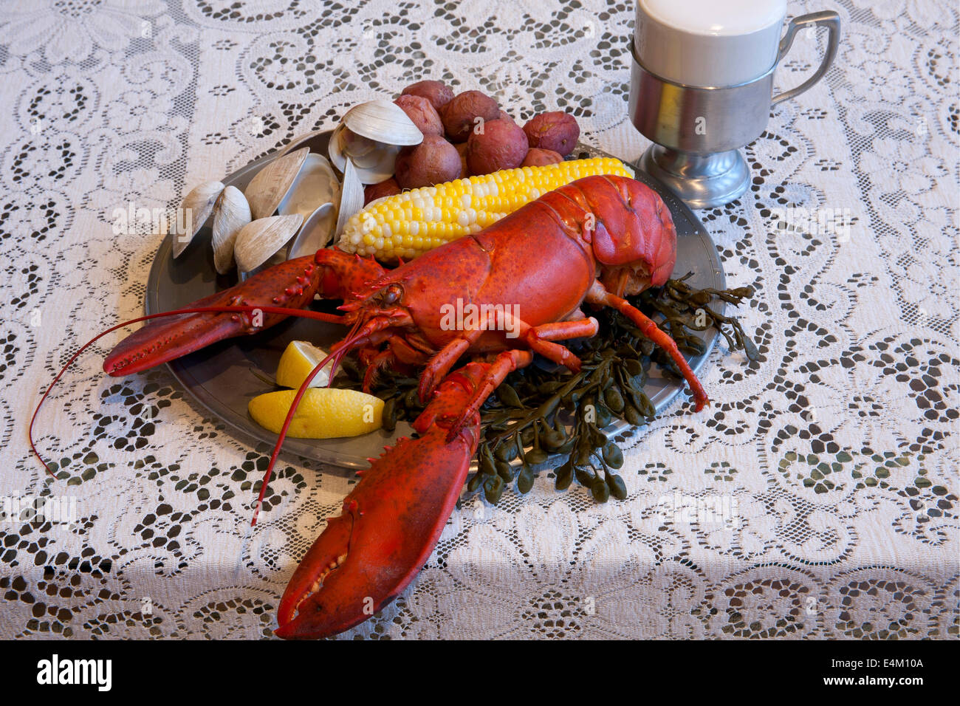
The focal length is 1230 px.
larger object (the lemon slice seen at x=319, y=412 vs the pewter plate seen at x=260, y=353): The pewter plate.
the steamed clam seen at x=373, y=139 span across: 5cm.
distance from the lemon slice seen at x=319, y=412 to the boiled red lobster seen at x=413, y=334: 8cm.
